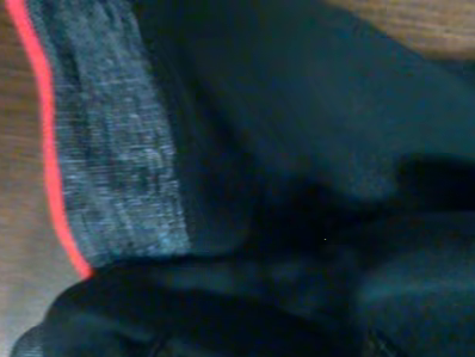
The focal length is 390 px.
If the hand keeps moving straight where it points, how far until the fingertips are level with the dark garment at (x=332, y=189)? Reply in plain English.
Along where the gripper points, the separation between its tips and the dark garment at (x=332, y=189) is 4.8 cm.
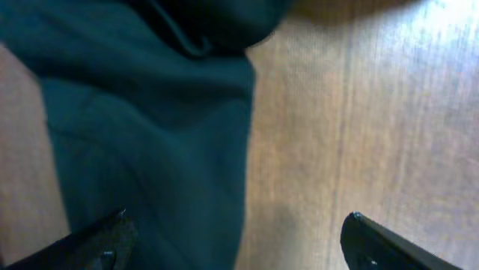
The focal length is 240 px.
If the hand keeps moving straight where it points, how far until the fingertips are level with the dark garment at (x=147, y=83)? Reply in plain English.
Along where the gripper points, the separation between its tips and the dark garment at (x=147, y=83) is 5.4 cm.
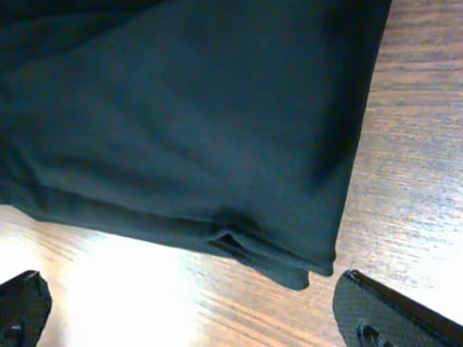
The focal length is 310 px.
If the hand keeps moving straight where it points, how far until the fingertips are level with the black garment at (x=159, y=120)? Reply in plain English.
Along where the gripper points, the separation between its tips and the black garment at (x=159, y=120) is 11.1 cm.
